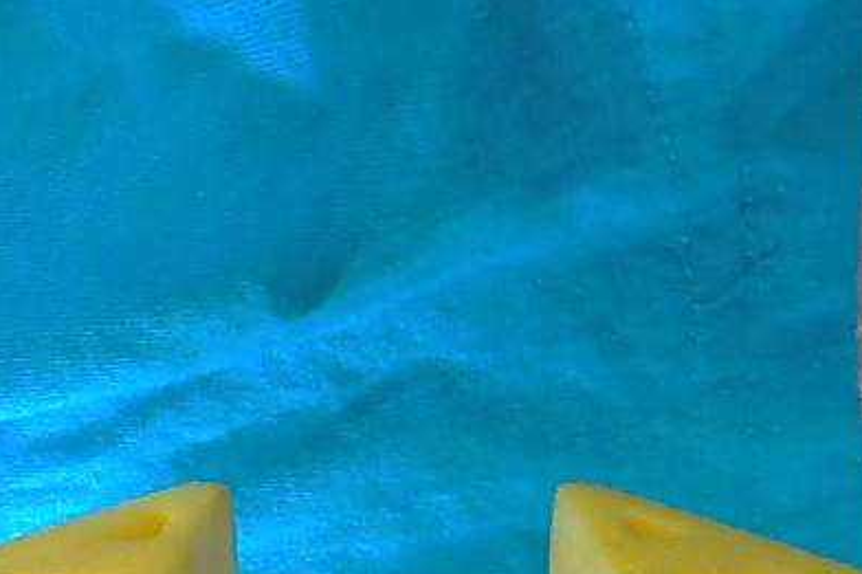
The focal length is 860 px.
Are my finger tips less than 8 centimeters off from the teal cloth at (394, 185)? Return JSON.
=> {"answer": true}
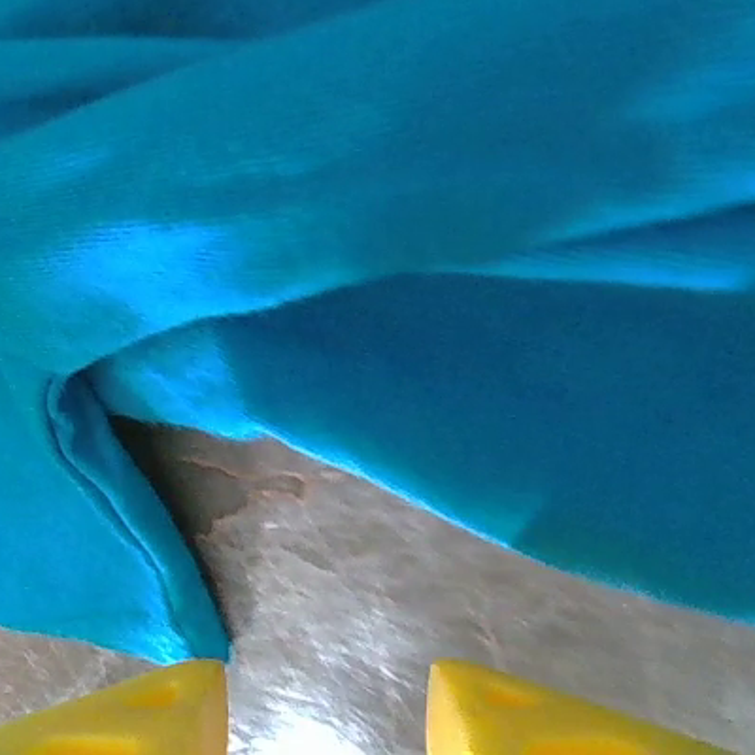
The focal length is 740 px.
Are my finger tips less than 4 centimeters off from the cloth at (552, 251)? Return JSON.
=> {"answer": false}
